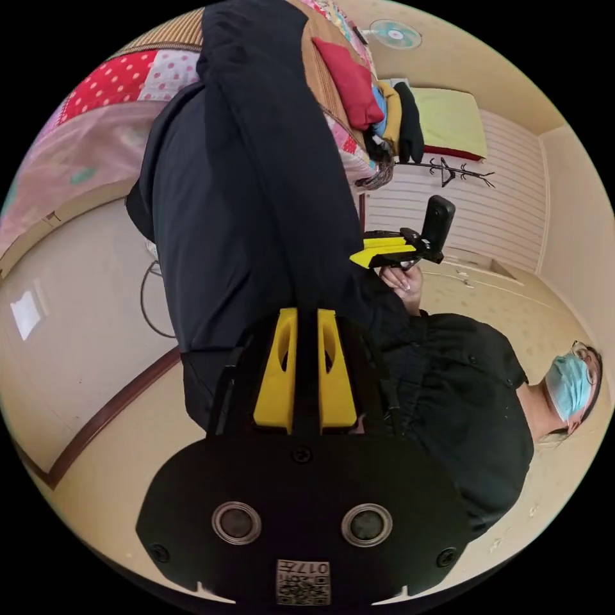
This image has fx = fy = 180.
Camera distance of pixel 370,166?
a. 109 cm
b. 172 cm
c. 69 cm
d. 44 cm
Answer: c
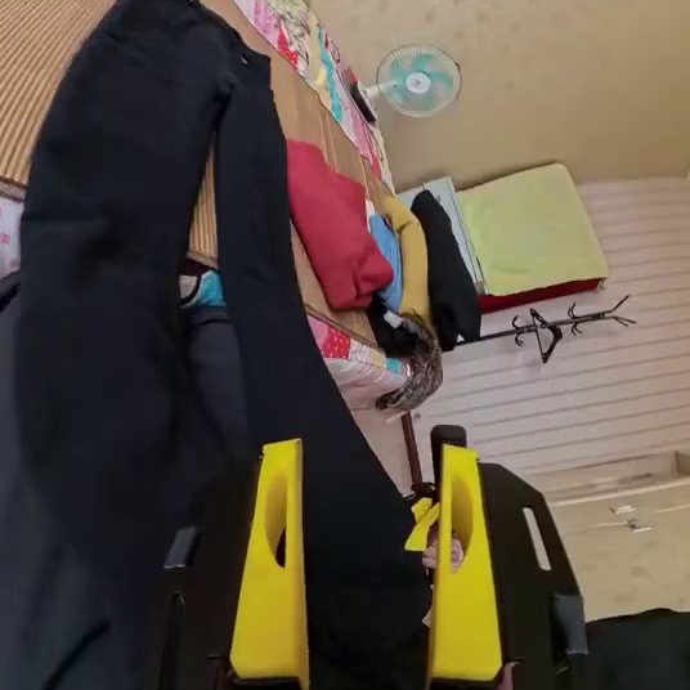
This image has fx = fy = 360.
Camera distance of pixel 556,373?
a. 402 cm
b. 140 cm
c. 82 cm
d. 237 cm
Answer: d
